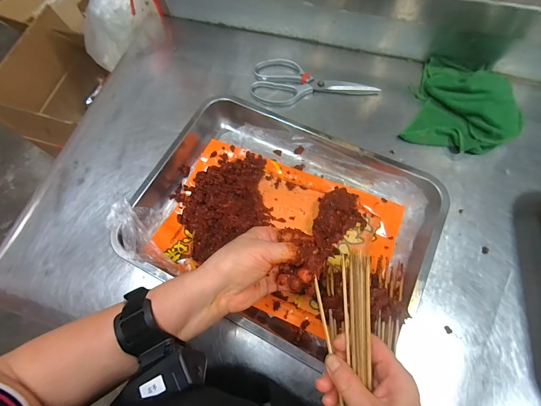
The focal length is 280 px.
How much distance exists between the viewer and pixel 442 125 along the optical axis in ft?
1.53

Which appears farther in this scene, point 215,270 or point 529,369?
point 529,369

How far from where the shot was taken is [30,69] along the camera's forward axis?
0.98m

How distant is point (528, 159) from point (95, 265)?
68.3 cm

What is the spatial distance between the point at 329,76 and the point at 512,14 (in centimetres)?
28.9

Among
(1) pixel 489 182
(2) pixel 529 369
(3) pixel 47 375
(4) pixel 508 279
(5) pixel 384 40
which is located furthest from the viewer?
(5) pixel 384 40

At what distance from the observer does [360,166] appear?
1.348 feet

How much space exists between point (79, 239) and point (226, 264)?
30.0 cm

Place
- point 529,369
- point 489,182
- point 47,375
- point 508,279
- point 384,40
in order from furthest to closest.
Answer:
point 384,40
point 489,182
point 508,279
point 529,369
point 47,375

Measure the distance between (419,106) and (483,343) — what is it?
0.37 meters

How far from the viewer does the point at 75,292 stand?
395 millimetres

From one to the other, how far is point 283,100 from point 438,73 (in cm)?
27.7

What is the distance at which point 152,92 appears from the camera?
52.6 cm

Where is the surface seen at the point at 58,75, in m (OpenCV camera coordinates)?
(-0.807, -0.485, 1.076)

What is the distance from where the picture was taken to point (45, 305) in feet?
1.29

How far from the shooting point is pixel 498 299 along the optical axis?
1.246ft

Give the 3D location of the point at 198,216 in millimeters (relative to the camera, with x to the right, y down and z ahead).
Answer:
(-103, 19, 402)

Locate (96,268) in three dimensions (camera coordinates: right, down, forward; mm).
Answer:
(-250, 95, 405)

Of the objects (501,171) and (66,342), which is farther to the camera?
(501,171)

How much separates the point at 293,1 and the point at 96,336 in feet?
1.86

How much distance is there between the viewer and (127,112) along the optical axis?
50.4 centimetres

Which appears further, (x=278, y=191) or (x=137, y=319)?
(x=278, y=191)

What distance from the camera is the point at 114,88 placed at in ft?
1.76
